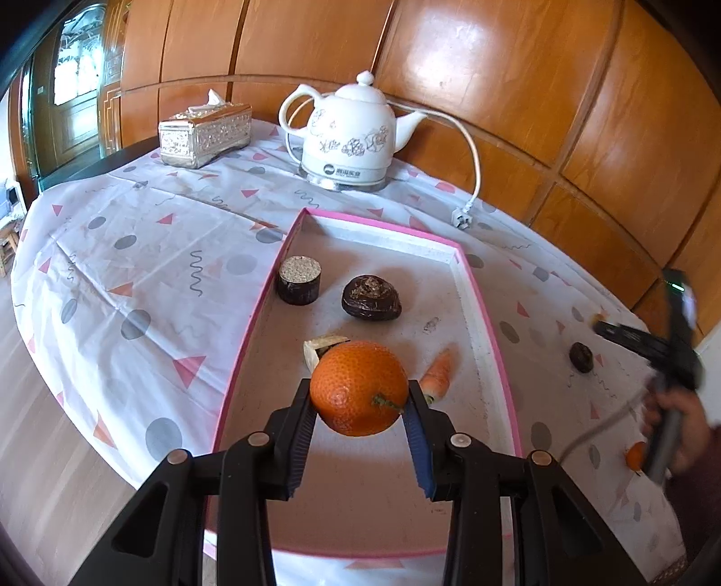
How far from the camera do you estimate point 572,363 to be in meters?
0.276

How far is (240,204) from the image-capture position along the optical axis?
32.1 centimetres

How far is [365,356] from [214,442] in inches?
3.59

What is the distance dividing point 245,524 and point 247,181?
43.3 cm

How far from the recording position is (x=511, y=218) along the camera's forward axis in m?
0.453

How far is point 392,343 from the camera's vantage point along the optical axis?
223 mm

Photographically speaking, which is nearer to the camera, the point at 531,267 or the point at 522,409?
the point at 522,409

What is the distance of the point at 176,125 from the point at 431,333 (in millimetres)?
525

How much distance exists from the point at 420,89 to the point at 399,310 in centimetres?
44.2

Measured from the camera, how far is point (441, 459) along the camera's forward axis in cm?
6.8

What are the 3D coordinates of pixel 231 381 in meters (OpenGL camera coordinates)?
(-0.072, -0.039, -0.143)

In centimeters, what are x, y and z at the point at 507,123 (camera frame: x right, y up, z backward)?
(26.8, 34.1, -35.5)

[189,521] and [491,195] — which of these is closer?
[189,521]

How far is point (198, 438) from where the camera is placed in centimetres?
14.0

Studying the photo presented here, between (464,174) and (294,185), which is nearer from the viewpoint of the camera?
(294,185)

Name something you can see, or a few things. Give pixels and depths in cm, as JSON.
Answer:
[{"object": "white kettle", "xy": [349, 137], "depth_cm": 34.0}, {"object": "small dark fruit", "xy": [581, 357], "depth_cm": 26.5}, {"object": "dark brown fruit", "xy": [371, 297], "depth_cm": 21.9}, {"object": "patterned cloth", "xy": [135, 252], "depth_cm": 22.7}, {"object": "pink-rimmed tray", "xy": [485, 360], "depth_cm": 21.7}, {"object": "carrot", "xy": [438, 372], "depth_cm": 19.1}]

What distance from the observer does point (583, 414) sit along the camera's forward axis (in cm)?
22.4

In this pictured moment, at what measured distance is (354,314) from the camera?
223 mm
